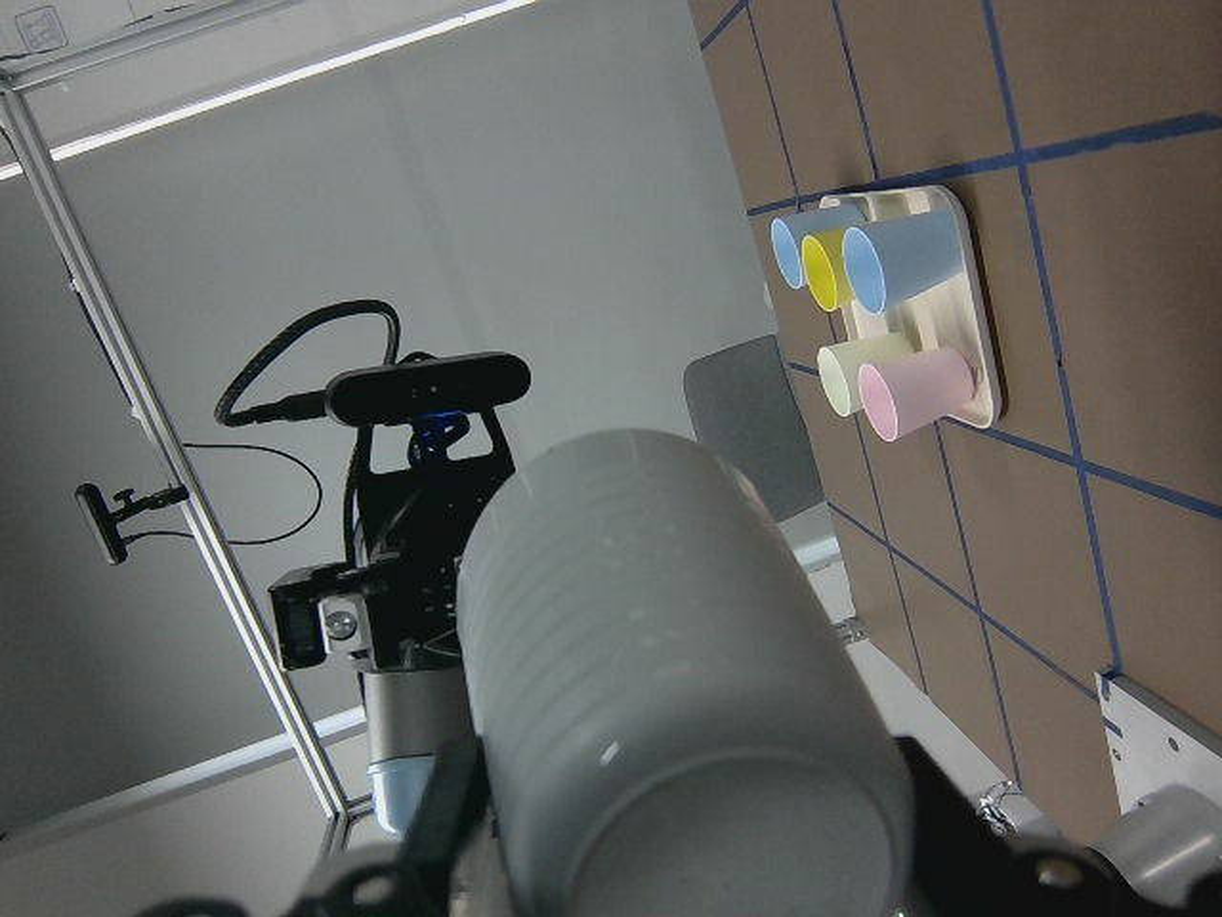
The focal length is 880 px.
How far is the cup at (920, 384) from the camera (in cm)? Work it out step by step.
Physical size ≈ 9.6 cm
Edge pixels: (866, 408), (966, 365)
Apparent size = √((966 − 866)² + (408 − 365)²) = 109 px
Distance from the camera = focal length × physical size ÷ apparent size = 880 × 9.6 ÷ 109 = 77.5 cm
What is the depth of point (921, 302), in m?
0.84
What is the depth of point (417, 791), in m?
0.46
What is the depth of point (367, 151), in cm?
214.2
